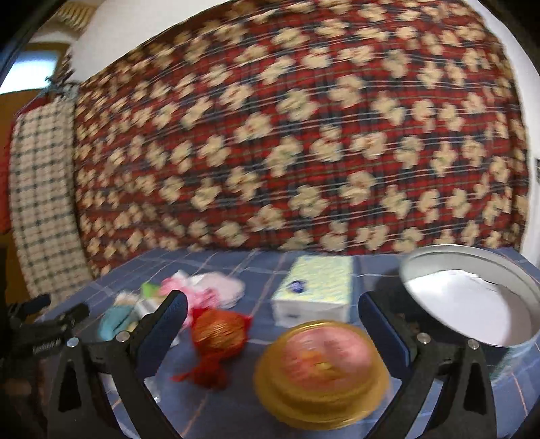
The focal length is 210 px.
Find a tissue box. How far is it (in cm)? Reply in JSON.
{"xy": [327, 296], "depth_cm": 23.3}
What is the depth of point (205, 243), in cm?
54.7
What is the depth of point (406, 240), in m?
0.424
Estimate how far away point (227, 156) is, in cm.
43.3
